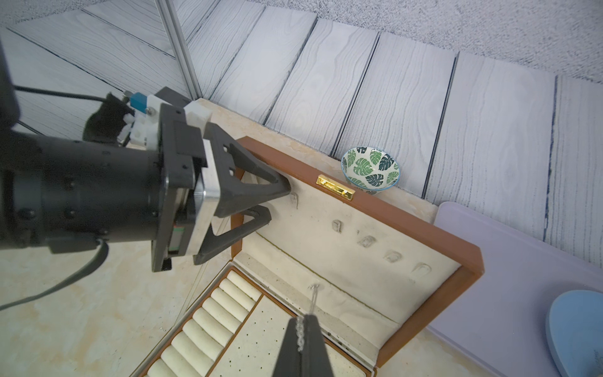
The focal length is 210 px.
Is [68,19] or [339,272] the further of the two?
[68,19]

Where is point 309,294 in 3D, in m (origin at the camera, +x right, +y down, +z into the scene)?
(0.015, 0.112, 0.271)

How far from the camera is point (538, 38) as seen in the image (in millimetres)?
307

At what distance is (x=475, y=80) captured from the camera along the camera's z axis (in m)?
0.353

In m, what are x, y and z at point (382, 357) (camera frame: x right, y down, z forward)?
(0.095, 0.164, 0.237)

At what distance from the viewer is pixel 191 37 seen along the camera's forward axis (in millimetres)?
604

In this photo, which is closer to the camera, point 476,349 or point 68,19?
point 476,349

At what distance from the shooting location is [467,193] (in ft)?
1.355

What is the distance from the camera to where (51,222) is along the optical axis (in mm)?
102

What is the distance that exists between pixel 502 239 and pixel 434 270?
360 millimetres

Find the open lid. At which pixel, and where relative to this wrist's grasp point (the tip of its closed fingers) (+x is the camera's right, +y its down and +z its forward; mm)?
(375, 235), offset (66, -23, 86)

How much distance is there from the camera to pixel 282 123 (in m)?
0.569

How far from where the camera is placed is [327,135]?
0.517m

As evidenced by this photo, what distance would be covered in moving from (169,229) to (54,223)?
0.159ft

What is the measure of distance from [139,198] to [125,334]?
0.954 feet

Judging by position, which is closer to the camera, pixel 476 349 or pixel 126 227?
pixel 126 227

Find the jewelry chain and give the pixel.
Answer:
(300,333)

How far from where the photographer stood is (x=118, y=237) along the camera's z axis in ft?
0.401

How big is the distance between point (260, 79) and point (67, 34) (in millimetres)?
402
